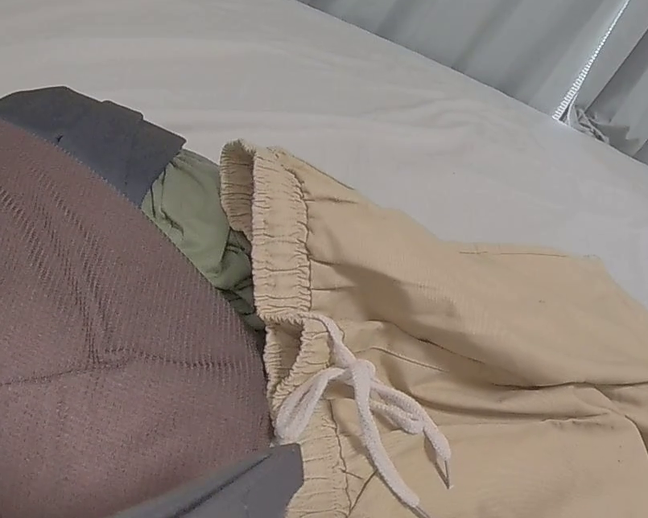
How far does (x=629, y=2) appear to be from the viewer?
0.895 m

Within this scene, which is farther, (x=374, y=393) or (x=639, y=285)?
(x=639, y=285)

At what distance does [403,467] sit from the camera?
0.675 feet

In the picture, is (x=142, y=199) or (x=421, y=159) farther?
(x=421, y=159)

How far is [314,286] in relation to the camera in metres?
0.226

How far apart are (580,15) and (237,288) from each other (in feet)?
4.179

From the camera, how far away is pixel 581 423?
250mm

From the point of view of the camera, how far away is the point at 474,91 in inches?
37.96

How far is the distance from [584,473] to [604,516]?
34 mm

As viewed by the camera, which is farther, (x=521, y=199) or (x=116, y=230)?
(x=521, y=199)

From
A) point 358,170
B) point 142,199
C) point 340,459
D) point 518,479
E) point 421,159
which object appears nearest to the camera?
point 340,459

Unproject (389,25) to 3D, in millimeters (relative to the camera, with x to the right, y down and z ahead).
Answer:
(141, -638, 1053)

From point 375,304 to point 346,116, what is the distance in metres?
0.371

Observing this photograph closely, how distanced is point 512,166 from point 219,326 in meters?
0.587

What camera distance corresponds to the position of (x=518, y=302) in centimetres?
28.9

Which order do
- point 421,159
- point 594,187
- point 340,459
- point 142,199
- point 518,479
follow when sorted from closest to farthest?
point 340,459, point 518,479, point 142,199, point 421,159, point 594,187

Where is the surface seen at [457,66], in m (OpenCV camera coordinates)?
(0.363, -0.574, 1.120)

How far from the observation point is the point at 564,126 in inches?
44.98

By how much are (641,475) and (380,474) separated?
0.205 m

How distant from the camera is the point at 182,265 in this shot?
239 mm

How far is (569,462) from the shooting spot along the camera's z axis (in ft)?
0.760

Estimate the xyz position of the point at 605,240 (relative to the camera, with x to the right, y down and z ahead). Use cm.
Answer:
(43.0, -2.7, 54.6)

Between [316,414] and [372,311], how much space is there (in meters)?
0.064
